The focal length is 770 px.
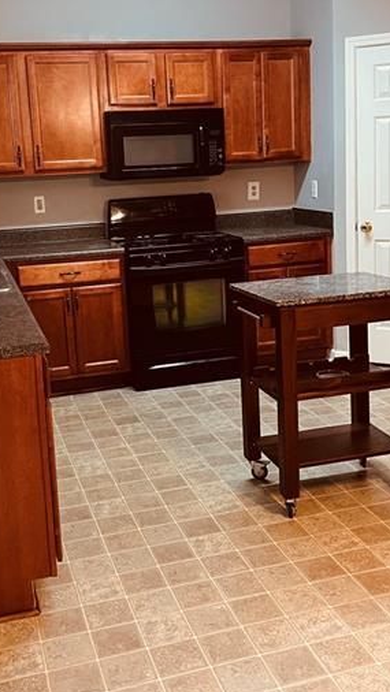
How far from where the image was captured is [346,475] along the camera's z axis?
11.2 feet

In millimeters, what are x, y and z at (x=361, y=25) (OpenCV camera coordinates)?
(1009, -1935, 4505)

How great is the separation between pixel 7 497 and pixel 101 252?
2334 millimetres

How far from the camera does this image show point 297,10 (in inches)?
199

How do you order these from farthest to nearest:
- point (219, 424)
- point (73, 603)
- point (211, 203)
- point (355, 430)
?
1. point (211, 203)
2. point (219, 424)
3. point (355, 430)
4. point (73, 603)

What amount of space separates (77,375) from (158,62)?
2.01 metres

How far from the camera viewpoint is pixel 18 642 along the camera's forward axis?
93.7 inches

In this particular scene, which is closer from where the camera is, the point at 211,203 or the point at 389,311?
the point at 389,311

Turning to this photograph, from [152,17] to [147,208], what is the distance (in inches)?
49.2

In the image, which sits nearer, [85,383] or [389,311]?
[389,311]

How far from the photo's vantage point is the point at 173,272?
4584 millimetres

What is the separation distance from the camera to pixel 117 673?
7.31 ft

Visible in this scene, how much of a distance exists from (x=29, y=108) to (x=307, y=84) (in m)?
1.83

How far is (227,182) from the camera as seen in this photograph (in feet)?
17.4

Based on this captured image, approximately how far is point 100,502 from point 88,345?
152 cm

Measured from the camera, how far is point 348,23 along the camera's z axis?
4.54 metres

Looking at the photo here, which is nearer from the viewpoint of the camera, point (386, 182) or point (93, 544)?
point (93, 544)

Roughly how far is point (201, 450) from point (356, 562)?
3.93 feet

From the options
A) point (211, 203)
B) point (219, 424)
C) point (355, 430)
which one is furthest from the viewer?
point (211, 203)

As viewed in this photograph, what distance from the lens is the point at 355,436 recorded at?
3.31 m

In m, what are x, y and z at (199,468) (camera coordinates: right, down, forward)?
(0.02, 0.55, 3.56)

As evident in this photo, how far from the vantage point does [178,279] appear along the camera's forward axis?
4.61m

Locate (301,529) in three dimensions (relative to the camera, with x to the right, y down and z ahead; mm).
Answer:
(400, 687, 2956)
